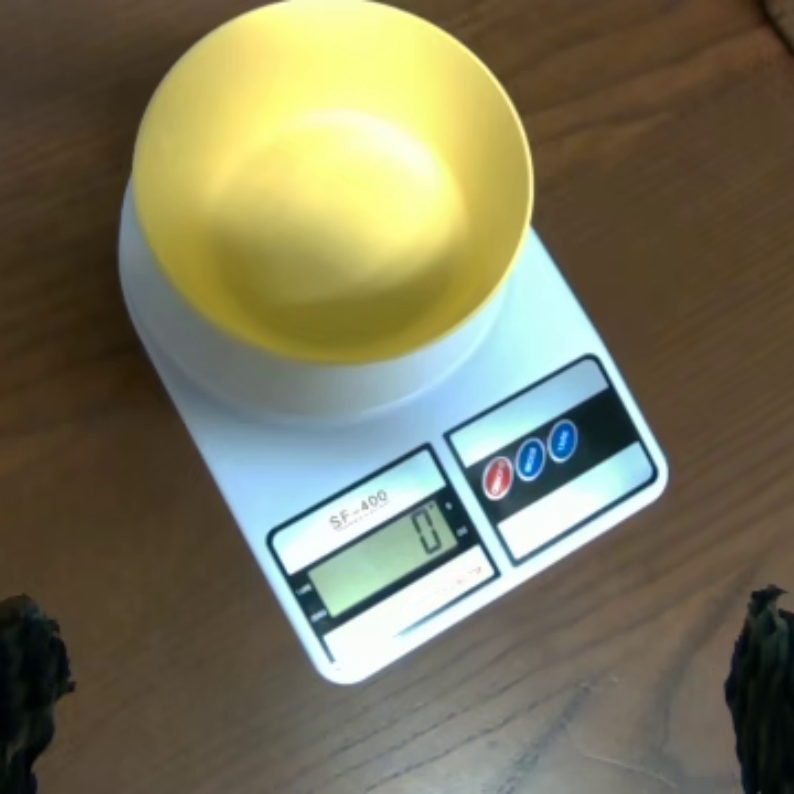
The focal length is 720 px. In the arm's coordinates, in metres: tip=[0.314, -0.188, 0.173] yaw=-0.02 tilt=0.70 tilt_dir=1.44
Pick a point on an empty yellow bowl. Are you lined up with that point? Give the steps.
Empty yellow bowl: at (331, 179)
Spot straight below the gripper: (354, 602)
Error right in the picture ≈ -0.014 m
Error up in the picture ≈ 0.145 m
Picture right, in the arm's axes = (cos(yaw), sin(yaw)) = (cos(-0.02), sin(-0.02)) = (1.000, -0.020)
Picture up, in the arm's axes = (-sin(yaw), cos(yaw)) = (0.020, 1.000)
Move = error right × picture right + error up × picture up = -0.014 × (1.000, -0.020) + 0.145 × (0.020, 1.000) = (-0.011, 0.145) m
Target = tip + move = (0.314, -0.188) + (-0.011, 0.145) = (0.303, -0.043) m
Distance to move = √((-0.011)² + 0.145²) = 0.145 m
Lined up (within 0.02 m)? 0.145 ≥ 0.02, so no
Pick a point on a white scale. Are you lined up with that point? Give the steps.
White scale: at (232, 462)
Spot straight below the gripper: (354, 602)
Error right in the picture ≈ -0.044 m
Error up in the picture ≈ 0.047 m
Picture right, in the arm's axes = (cos(yaw), sin(yaw)) = (cos(-0.02), sin(-0.02)) = (1.000, -0.020)
Picture up, in the arm's axes = (-sin(yaw), cos(yaw)) = (0.020, 1.000)
Move = error right × picture right + error up × picture up = -0.044 × (1.000, -0.020) + 0.047 × (0.020, 1.000) = (-0.043, 0.048) m
Target = tip + move = (0.314, -0.188) + (-0.043, 0.048) = (0.271, -0.140) m
Distance to move = √((-0.043)² + 0.048²) = 0.064 m
Lined up (within 0.02 m)? 0.064 ≥ 0.02, so no
